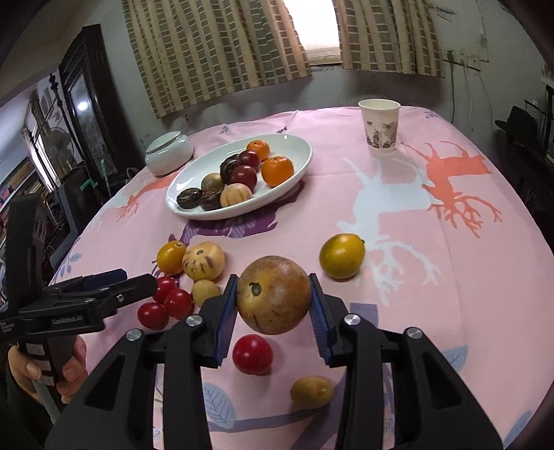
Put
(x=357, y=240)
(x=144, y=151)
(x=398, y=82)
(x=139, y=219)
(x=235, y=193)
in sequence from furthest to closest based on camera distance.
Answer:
(x=144, y=151), (x=398, y=82), (x=139, y=219), (x=235, y=193), (x=357, y=240)

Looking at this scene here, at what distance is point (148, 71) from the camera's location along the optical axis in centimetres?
82.6

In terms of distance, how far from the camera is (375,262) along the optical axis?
7.16 inches

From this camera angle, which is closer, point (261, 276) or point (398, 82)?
point (261, 276)

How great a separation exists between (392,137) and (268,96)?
0.852m

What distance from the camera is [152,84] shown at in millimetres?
891

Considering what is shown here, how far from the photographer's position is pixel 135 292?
0.130 metres

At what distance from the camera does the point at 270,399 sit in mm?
120

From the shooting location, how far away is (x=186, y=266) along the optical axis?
0.198m

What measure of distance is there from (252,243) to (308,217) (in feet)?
0.236

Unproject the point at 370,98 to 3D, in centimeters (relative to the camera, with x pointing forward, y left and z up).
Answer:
(80.6, -45.8, 60.9)

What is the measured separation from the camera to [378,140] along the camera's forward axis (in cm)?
30.3

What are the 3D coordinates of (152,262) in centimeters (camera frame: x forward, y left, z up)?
(26.2, 17.2, -5.1)

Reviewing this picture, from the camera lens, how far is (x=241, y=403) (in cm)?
12.0

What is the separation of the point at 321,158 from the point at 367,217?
16.4cm

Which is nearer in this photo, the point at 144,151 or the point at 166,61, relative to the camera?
the point at 166,61

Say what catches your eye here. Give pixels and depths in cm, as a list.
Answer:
- small yellow fruit (312, 390): 10.4 cm
- paper cup (379, 126): 28.1 cm
- round brown fruit (277, 308): 9.6 cm
- yellow-green fruit (342, 257): 16.6 cm
- red tomato (252, 353): 13.0 cm
- white oval plate (294, 145): 36.3 cm

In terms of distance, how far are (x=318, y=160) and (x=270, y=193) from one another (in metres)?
0.144
